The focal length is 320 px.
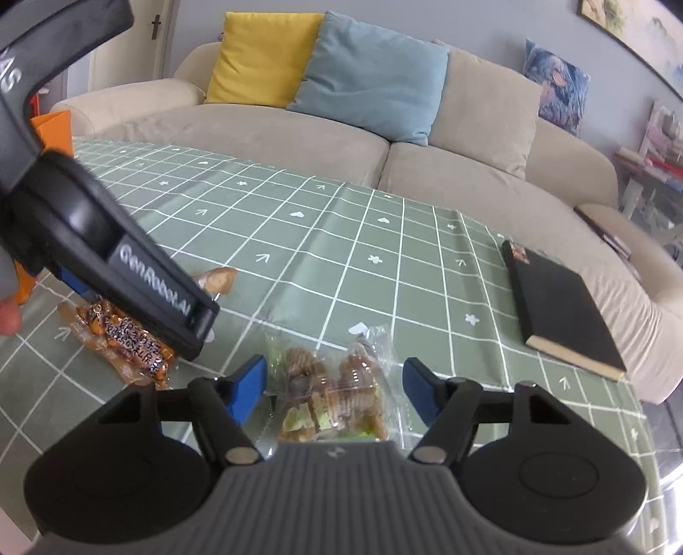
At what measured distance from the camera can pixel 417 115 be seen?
795mm

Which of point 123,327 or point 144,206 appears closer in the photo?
point 123,327

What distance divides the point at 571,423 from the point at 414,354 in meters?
0.158

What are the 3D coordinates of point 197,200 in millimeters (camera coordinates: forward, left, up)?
(329, 158, 100)

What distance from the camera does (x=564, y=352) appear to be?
235mm

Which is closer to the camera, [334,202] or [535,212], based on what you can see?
[334,202]

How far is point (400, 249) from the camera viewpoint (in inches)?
13.07

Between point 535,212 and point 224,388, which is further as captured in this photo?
point 535,212

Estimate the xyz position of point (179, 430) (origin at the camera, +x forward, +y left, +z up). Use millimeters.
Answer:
(126, 74, -66)

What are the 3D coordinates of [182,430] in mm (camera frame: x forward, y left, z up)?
(127, 72, -66)

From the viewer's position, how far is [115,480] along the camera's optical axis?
41mm

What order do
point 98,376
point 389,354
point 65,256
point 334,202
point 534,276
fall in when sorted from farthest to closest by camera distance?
point 334,202 > point 534,276 > point 389,354 > point 98,376 > point 65,256

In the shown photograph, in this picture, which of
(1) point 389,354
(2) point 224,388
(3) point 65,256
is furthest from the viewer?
(1) point 389,354

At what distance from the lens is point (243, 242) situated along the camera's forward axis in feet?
0.920

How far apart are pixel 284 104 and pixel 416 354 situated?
0.976 m

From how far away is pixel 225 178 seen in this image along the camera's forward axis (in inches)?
15.45

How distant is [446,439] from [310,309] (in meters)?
0.175

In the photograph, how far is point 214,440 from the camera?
60 millimetres

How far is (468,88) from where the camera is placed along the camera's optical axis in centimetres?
80.5

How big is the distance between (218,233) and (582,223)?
2.806ft

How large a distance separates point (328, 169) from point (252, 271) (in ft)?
1.091

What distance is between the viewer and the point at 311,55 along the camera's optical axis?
82.4 centimetres

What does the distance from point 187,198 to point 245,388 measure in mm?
297
